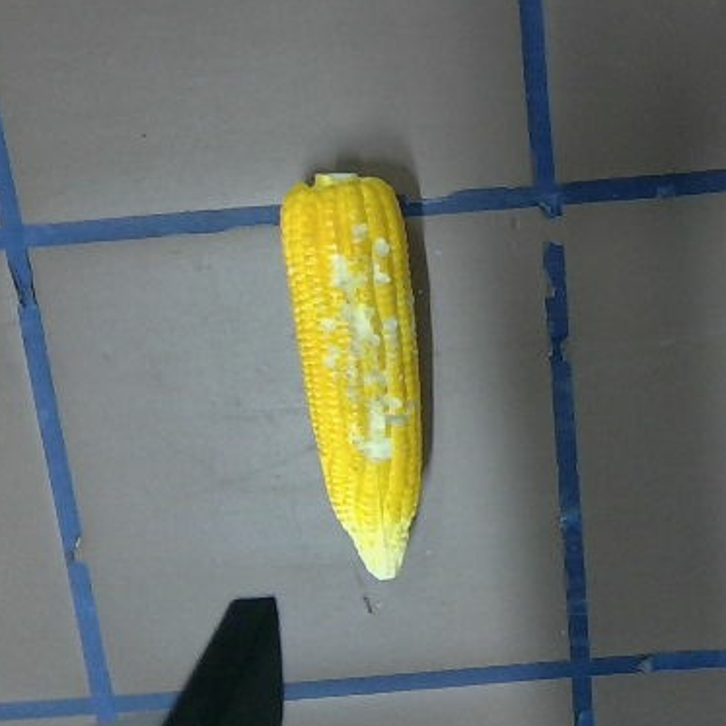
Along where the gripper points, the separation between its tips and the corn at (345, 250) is 207 mm.
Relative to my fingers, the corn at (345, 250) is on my left.
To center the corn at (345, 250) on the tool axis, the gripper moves 67 mm to the left and 51 mm up.
